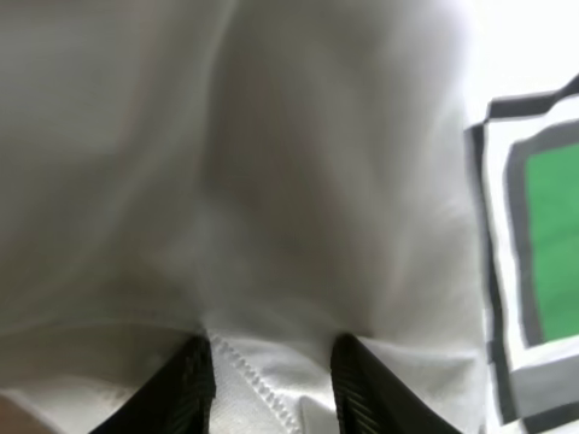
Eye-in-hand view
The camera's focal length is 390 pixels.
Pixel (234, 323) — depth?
3.8 inches.
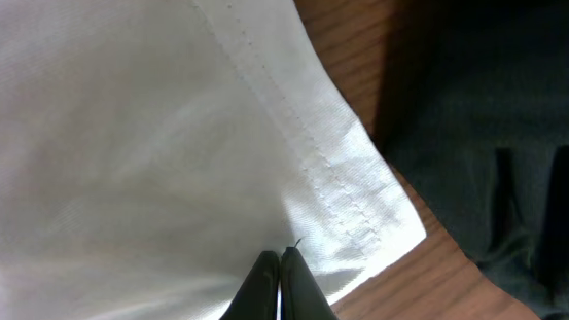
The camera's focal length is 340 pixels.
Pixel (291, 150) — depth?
3.5 inches.
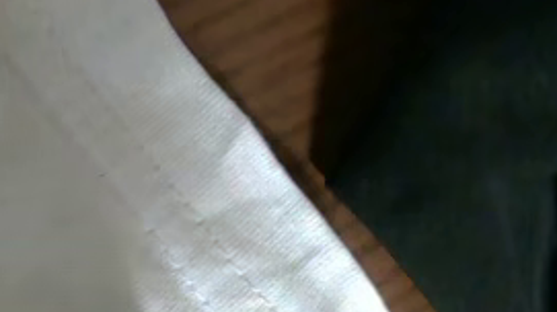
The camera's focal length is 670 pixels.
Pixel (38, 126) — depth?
3.1 inches.
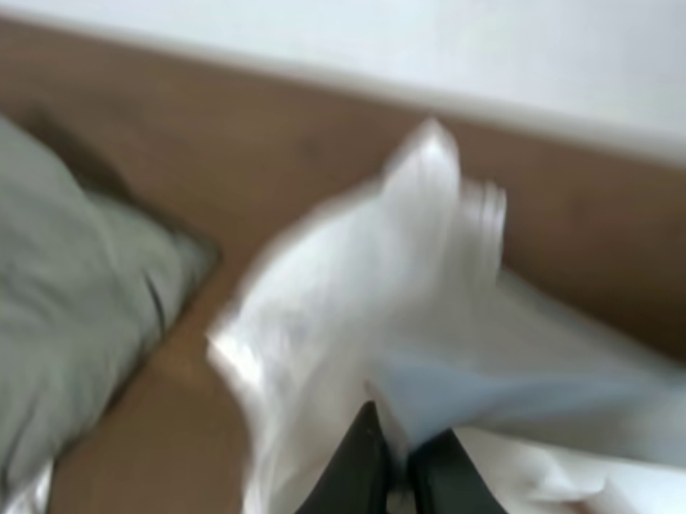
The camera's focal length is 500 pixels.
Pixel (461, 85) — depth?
20.9 inches.
